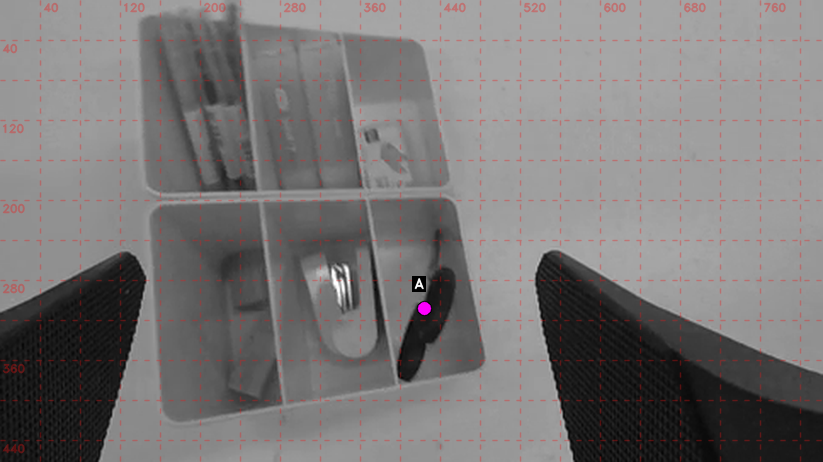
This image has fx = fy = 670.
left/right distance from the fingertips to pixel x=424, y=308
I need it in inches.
1.5in right
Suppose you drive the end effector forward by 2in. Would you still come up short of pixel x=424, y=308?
yes
